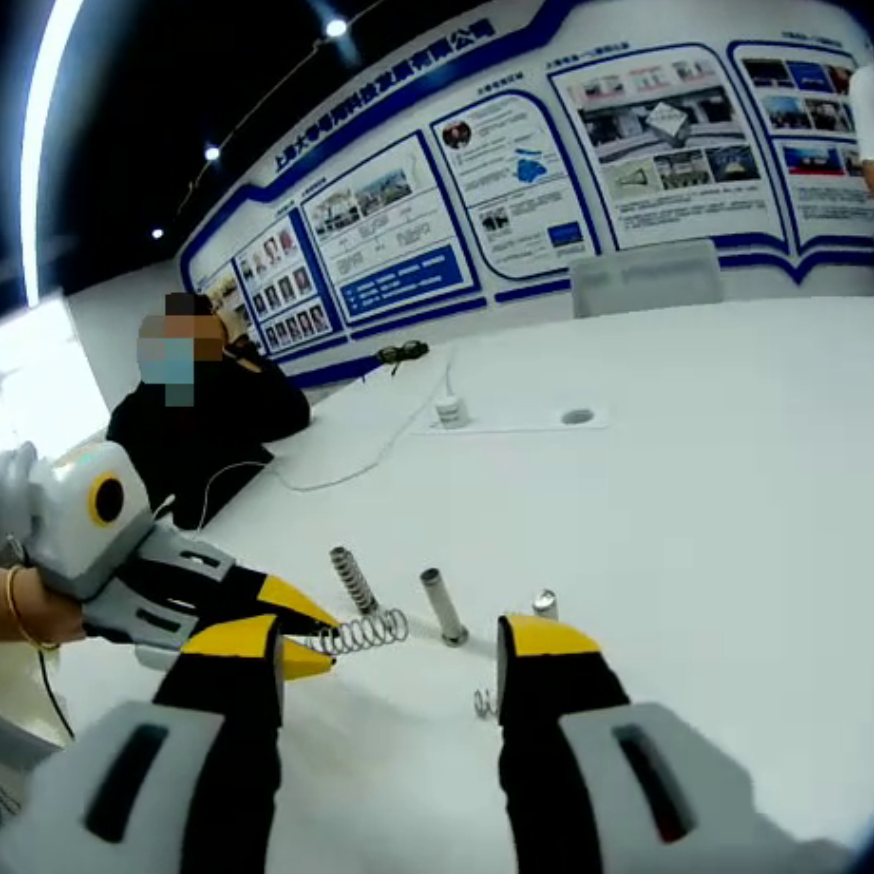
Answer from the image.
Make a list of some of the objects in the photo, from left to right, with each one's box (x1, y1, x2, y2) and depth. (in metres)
- black sunglasses: [374, 340, 429, 376], 1.108 m
- metal cylinder: [420, 568, 467, 646], 0.218 m
- white charger: [435, 395, 469, 429], 0.529 m
- metal cylinder: [532, 589, 559, 619], 0.160 m
- gray chair: [572, 239, 724, 317], 0.740 m

